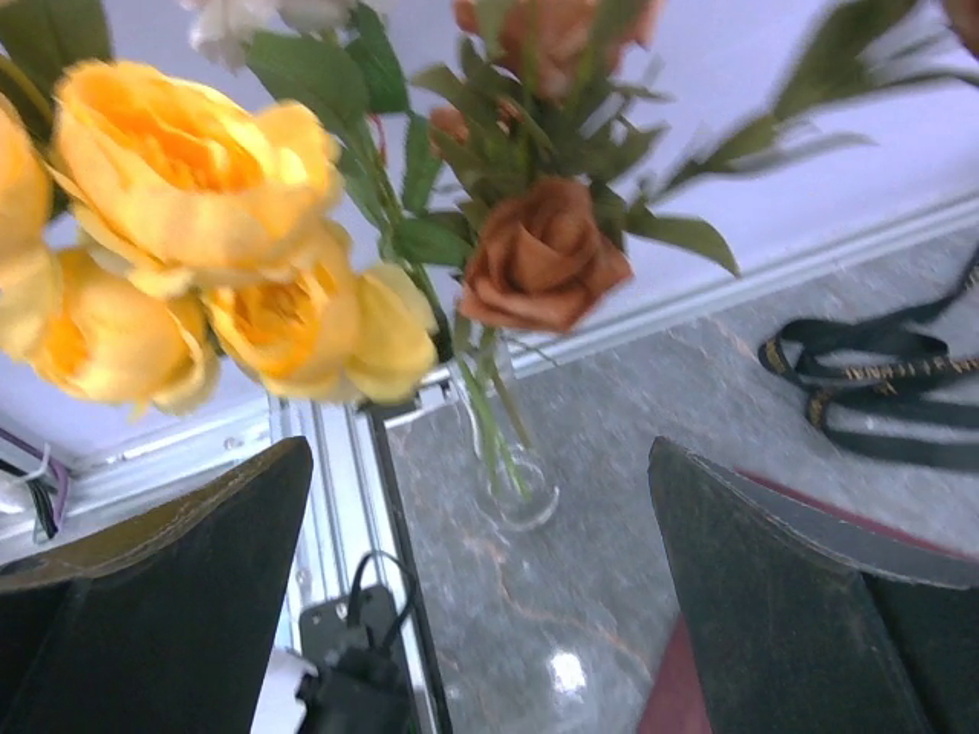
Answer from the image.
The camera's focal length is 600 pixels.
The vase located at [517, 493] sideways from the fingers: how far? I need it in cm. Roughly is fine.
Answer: right: 3 cm
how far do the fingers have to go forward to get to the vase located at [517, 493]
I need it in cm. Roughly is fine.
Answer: about 15 cm
